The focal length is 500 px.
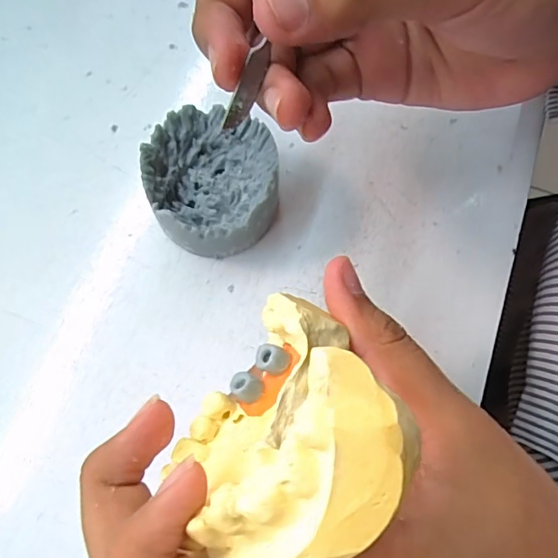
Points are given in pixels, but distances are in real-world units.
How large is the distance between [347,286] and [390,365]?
0.02 metres

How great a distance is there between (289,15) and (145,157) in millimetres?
80

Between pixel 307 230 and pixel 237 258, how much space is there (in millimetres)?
31

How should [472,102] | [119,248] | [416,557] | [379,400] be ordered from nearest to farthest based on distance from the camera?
1. [379,400]
2. [416,557]
3. [472,102]
4. [119,248]

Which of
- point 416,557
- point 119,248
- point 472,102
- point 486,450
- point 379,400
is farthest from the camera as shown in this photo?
point 119,248

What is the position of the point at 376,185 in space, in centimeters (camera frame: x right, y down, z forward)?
(4.1, -3.9, 20.8)

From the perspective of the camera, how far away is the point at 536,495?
0.399 ft

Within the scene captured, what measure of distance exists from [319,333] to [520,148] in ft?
0.47

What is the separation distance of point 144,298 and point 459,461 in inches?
4.84

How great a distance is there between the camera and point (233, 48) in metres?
0.13

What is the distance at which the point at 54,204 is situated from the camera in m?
0.20

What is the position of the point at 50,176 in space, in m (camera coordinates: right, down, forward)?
(-0.094, -0.042, 0.205)

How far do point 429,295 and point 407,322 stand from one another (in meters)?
0.01

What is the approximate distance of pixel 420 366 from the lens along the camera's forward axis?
130mm

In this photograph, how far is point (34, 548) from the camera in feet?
0.54

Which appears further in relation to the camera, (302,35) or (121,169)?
(121,169)

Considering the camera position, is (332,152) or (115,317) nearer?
(115,317)

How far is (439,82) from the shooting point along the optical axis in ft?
0.55

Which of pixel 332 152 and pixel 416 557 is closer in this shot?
pixel 416 557

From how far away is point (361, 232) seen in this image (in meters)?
0.20

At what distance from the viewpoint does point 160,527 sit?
0.298 feet

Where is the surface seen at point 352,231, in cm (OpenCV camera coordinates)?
(3.0, -1.9, 20.2)

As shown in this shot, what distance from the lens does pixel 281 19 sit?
121mm
